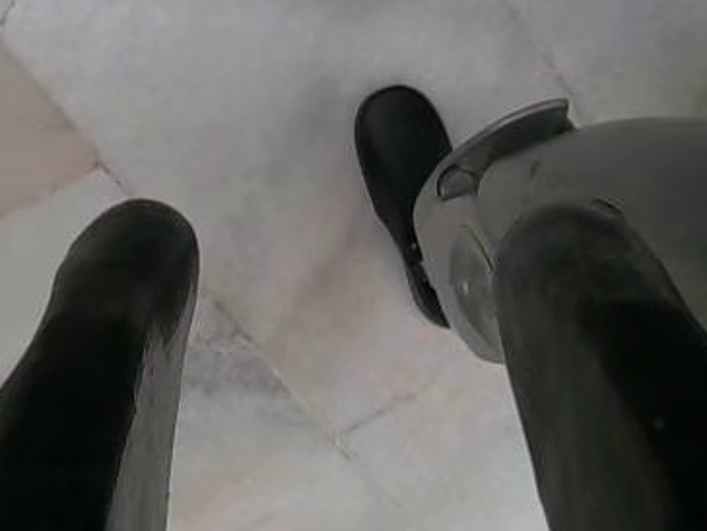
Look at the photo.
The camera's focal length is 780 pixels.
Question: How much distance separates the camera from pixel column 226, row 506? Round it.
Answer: Roughly 66 centimeters from the viewpoint.

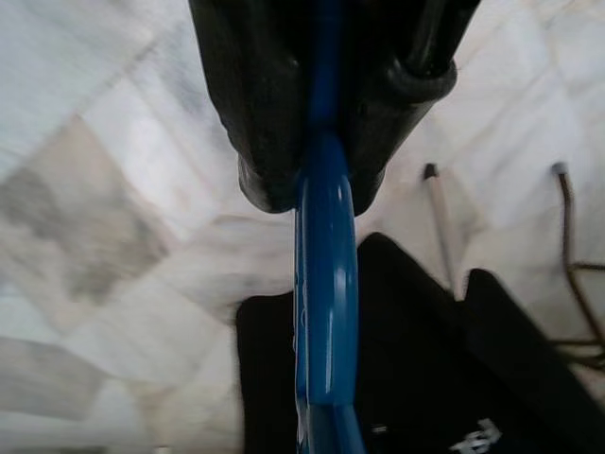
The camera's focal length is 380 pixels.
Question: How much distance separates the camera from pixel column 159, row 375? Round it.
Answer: Roughly 96 centimeters from the viewpoint.

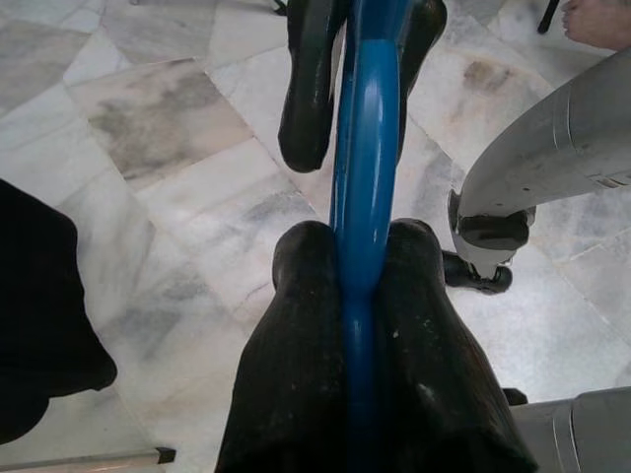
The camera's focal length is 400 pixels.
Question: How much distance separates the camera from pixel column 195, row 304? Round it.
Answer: Roughly 81 centimeters from the viewpoint.

